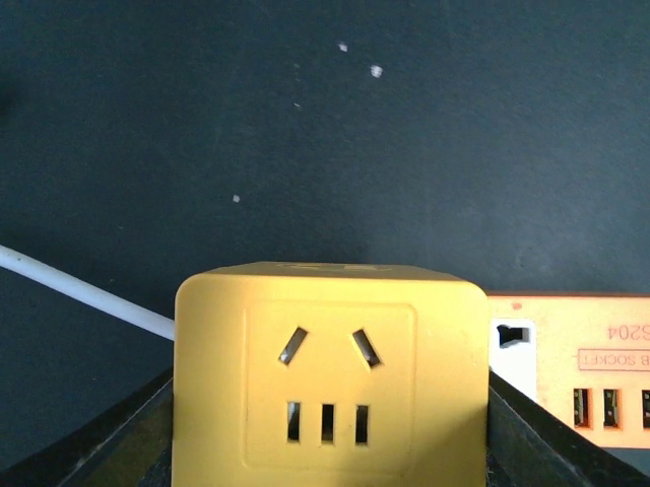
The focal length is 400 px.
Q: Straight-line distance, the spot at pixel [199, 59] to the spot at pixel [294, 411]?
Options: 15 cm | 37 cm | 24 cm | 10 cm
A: 15 cm
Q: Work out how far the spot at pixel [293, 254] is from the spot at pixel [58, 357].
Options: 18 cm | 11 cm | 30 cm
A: 11 cm
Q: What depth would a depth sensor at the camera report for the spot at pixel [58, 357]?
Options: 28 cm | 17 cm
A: 17 cm
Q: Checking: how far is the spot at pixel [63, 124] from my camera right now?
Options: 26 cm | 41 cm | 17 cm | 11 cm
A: 17 cm
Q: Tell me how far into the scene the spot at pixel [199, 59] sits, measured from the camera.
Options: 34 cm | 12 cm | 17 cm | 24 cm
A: 17 cm
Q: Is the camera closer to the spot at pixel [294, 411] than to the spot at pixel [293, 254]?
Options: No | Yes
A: Yes
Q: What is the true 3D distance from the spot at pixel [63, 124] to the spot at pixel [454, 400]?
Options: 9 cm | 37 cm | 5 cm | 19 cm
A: 19 cm
